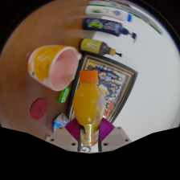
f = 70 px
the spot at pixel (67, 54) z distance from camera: 143 millimetres
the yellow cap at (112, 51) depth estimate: 277 millimetres
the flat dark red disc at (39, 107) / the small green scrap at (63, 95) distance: 138 millimetres
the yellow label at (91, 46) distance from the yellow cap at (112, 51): 98 millimetres
